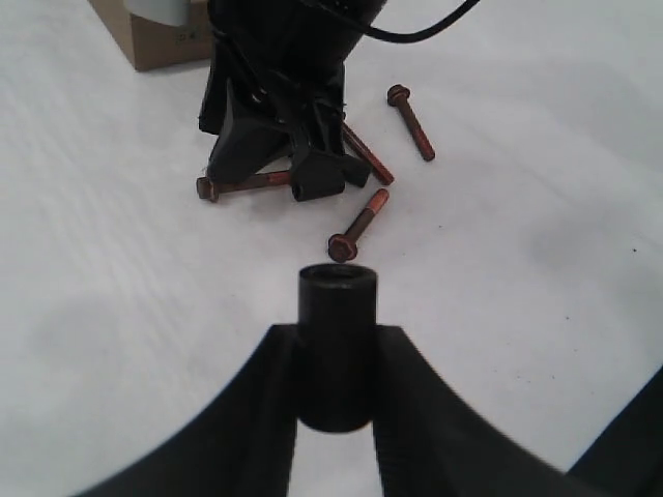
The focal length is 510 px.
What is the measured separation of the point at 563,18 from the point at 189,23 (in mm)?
428

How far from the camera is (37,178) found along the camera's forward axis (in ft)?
1.06

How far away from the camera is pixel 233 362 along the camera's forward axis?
284mm

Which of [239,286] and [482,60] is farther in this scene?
[482,60]

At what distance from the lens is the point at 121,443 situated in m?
0.25

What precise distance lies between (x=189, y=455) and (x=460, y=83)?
1.588 feet

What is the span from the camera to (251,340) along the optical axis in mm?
294

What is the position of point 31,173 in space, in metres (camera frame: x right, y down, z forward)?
(-0.188, -0.033, 0.324)

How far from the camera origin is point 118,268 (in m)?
0.30

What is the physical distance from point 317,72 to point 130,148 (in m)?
0.16

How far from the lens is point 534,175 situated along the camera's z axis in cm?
44.2

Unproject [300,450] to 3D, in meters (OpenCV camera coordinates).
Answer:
(-0.016, 0.116, 0.266)

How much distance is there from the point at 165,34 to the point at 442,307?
276 millimetres

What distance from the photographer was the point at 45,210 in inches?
12.28

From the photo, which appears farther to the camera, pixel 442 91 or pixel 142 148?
pixel 442 91

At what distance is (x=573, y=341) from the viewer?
0.35 m

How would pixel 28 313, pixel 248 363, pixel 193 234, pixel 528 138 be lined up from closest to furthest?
pixel 248 363 → pixel 28 313 → pixel 193 234 → pixel 528 138
